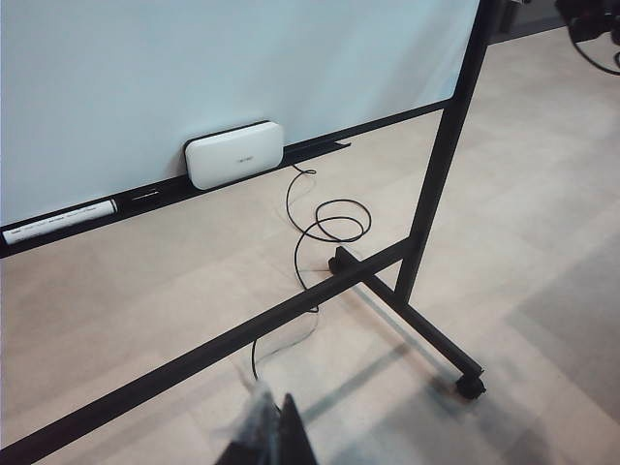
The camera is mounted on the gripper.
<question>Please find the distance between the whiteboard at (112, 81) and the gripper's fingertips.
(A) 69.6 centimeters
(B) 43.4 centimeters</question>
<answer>(B)</answer>
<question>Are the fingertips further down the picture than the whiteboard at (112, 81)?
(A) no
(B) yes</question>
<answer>(B)</answer>
